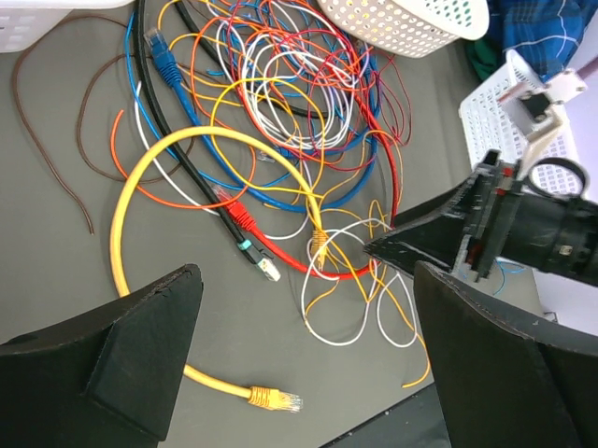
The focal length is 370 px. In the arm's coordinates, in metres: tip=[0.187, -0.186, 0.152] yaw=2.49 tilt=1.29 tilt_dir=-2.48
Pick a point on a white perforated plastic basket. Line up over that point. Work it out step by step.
White perforated plastic basket: pixel (412, 28)
Spot straight below the gripper: (176, 301)
Gap right in the picture ≈ 0.201 m
Gap up in the picture ≈ 0.308 m
Picture right, in the arm's axes = (cos(yaw), sin(yaw)) = (cos(2.49), sin(2.49)) = (-0.795, 0.606)
Picture up, in the arm's axes = (-sin(yaw), cos(yaw)) = (-0.606, -0.795)
Move = gap right × picture right + gap up × picture up = 0.201 × (-0.795, 0.606) + 0.308 × (-0.606, -0.795) = (-0.346, -0.123) m
New position = tip + move = (0.187, -0.186) + (-0.346, -0.123) = (-0.159, -0.309) m
Length of the move = √((-0.346)² + (-0.123)²) = 0.367 m
Lined up before moving (within 0.02 m)? 0.367 ≥ 0.02, so no
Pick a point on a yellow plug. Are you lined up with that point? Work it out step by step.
Yellow plug: pixel (268, 399)
Spot straight below the gripper: (176, 301)
Gap right in the picture ≈ 0.074 m
Gap up in the picture ≈ -0.067 m
Picture right, in the arm's axes = (cos(yaw), sin(yaw)) = (cos(2.49), sin(2.49)) = (-0.795, 0.606)
Picture up, in the arm's axes = (-sin(yaw), cos(yaw)) = (-0.606, -0.795)
Move = gap right × picture right + gap up × picture up = 0.074 × (-0.795, 0.606) + (-0.067) × (-0.606, -0.795) = (-0.018, 0.098) m
New position = tip + move = (0.187, -0.186) + (-0.018, 0.098) = (0.169, -0.088) m
Length of the move = √((-0.018)² + 0.098²) = 0.100 m
Lined up (within 0.02 m)? 0.100 ≥ 0.02, so no
